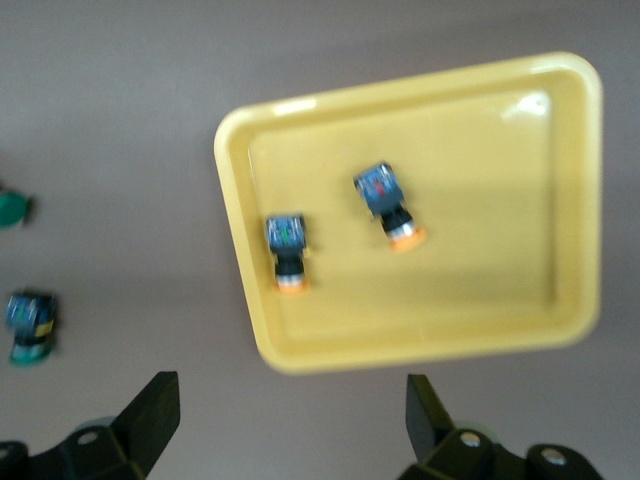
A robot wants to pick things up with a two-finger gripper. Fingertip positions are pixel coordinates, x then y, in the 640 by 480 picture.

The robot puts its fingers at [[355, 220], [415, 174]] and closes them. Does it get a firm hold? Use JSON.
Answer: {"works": true}

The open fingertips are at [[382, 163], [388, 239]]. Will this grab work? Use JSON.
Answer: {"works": false, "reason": "too_narrow"}

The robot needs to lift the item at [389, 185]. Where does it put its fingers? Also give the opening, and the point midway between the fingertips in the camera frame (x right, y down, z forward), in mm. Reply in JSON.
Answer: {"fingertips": [[363, 219], [413, 191]], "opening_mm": 55, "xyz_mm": [64, -35, 375]}

